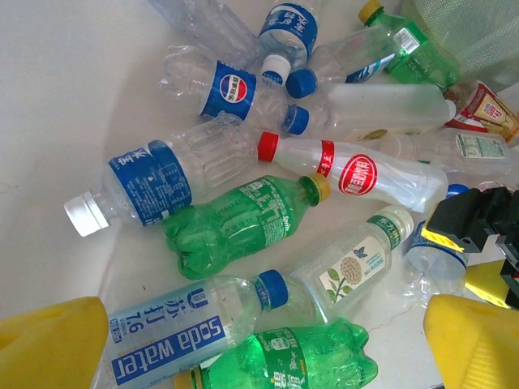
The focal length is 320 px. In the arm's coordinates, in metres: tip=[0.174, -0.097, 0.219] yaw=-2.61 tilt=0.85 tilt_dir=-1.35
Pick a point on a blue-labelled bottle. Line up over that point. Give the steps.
Blue-labelled bottle: pixel (159, 177)
Spot straight below the gripper: (196, 310)
Offset right in the picture ≈ -0.035 m
Offset up in the picture ≈ 0.096 m
Picture right, in the arm's axes = (cos(yaw), sin(yaw)) = (cos(-2.61), sin(-2.61)) = (-0.862, -0.507)
Picture up, in the arm's axes = (-sin(yaw), cos(yaw)) = (0.507, -0.862)
Move = offset right × picture right + offset up × picture up = -0.035 × (-0.862, -0.507) + 0.096 × (0.507, -0.862) = (0.079, -0.065) m
Goal = tip + move = (0.174, -0.097) + (0.079, -0.065) = (0.253, -0.162) m
Distance to move = √(0.079² + (-0.065)²) = 0.102 m
Already lined up (within 0.02 m)? 0.102 ≥ 0.02, so no
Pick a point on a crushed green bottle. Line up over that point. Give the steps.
Crushed green bottle: pixel (321, 356)
Spot straight below the gripper: (196, 310)
Offset right in the picture ≈ 0.097 m
Offset up in the picture ≈ -0.035 m
Picture right, in the arm's axes = (cos(yaw), sin(yaw)) = (cos(-2.61), sin(-2.61)) = (-0.862, -0.507)
Picture up, in the arm's axes = (-sin(yaw), cos(yaw)) = (0.507, -0.862)
Move = offset right × picture right + offset up × picture up = 0.097 × (-0.862, -0.507) + (-0.035) × (0.507, -0.862) = (-0.101, -0.019) m
Goal = tip + move = (0.174, -0.097) + (-0.101, -0.019) = (0.073, -0.116) m
Distance to move = √((-0.101)² + (-0.019)²) = 0.103 m
Already lined up (within 0.02 m)? 0.103 ≥ 0.02, so no
